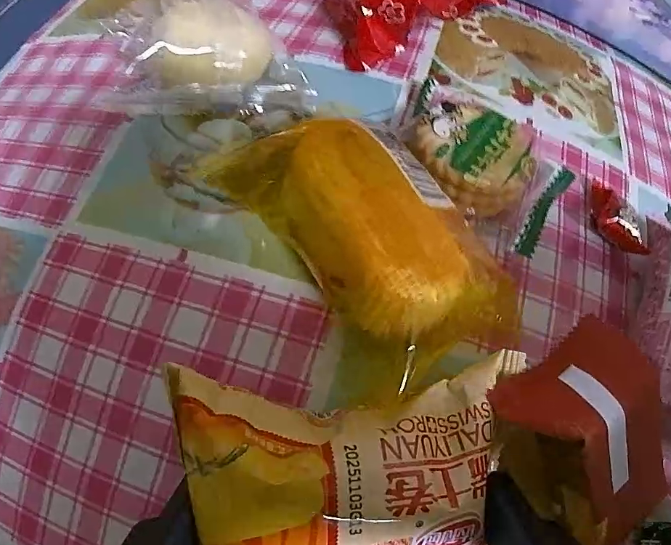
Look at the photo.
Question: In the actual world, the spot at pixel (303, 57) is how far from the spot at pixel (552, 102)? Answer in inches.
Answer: 5.2 in

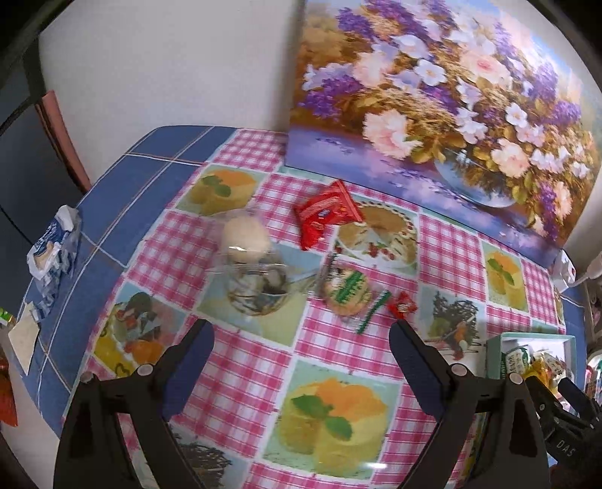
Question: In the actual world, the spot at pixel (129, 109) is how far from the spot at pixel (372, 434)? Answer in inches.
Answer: 35.9 in

